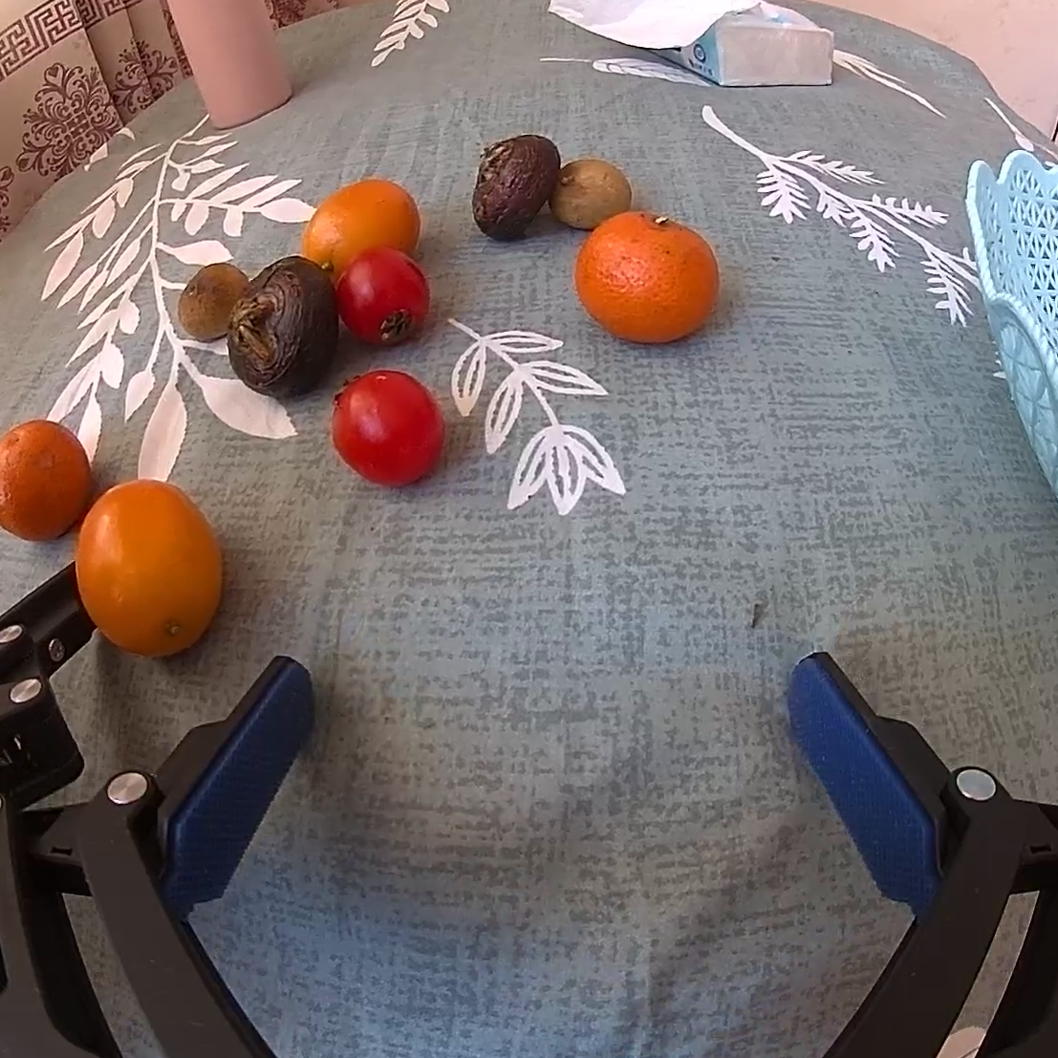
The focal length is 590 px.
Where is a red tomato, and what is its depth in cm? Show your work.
Position in the image: (386, 427)
Opposite edges: (388, 370), (388, 487)
Size in pixels = 487 - 370 = 117 px
True size ≈ 2.8 cm
Distance = focal length × true size / size in pixels = 590 × 2.8 / 117 = 14.1 cm
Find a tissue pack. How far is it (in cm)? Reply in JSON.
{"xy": [713, 39], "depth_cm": 24.1}
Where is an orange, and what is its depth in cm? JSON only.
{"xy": [647, 276], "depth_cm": 14.2}
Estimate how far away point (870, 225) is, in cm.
19.1
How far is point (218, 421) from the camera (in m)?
0.160
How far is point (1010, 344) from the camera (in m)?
0.096
